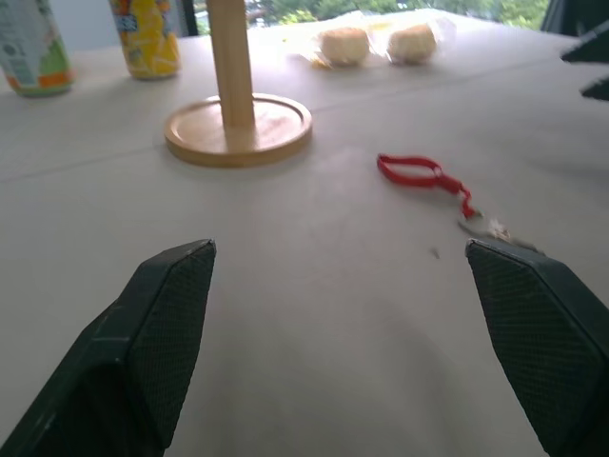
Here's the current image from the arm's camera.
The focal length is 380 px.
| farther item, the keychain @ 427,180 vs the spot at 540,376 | The keychain @ 427,180 |
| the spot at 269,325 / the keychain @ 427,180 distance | 5.9 inches |
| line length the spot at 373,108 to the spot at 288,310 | 10.6 inches |
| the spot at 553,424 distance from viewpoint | 2.6 inches |
